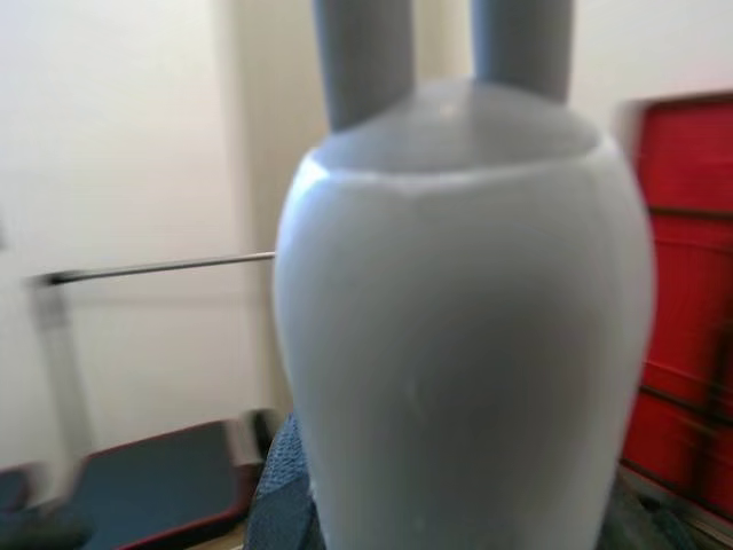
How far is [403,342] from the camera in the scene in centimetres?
7.0

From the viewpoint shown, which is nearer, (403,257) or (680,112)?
(403,257)

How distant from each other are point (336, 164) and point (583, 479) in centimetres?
6.8

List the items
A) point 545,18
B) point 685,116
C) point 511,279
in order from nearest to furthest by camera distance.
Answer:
point 511,279 < point 545,18 < point 685,116

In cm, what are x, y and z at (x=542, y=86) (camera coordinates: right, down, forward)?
(4.0, -4.2, 10.7)

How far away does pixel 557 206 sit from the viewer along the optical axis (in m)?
0.072

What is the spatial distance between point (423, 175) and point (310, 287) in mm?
26

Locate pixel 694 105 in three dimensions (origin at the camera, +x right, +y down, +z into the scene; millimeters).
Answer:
(563, -278, 804)

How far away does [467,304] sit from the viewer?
6.8 cm

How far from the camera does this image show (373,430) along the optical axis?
77 millimetres

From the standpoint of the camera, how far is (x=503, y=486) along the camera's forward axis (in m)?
0.075

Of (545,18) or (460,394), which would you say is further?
(545,18)

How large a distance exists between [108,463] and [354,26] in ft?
3.268

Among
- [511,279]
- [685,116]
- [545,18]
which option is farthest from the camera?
[685,116]

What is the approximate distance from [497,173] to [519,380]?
0.032m

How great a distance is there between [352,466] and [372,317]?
0.028m

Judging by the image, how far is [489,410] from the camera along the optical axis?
0.072 metres

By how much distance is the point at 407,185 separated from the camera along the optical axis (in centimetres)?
7.2

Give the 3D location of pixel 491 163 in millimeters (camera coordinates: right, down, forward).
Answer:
(20, -16, 74)

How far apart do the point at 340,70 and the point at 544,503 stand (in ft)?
0.278

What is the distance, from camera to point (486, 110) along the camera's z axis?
8.2 cm

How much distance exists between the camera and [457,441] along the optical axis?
74 mm
